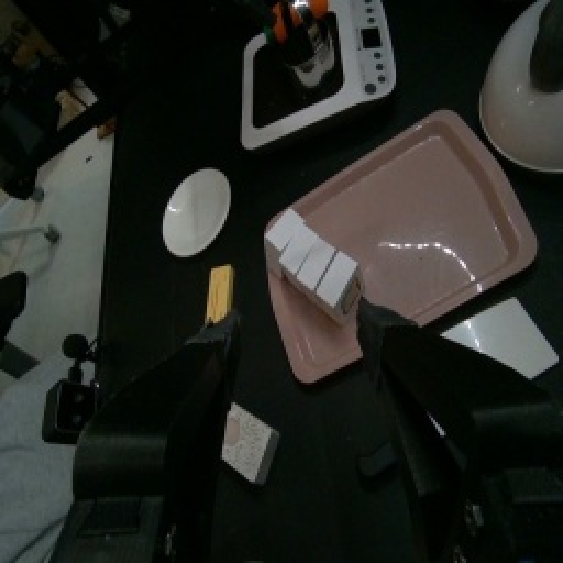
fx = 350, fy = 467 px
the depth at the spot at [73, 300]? Approx. 130.8 cm.
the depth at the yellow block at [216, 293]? Approx. 39.4 cm.
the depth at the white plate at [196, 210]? Approx. 46.2 cm.
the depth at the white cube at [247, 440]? Approx. 30.9 cm.
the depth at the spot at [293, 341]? Approx. 33.8 cm.
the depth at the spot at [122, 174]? Approx. 56.9 cm.
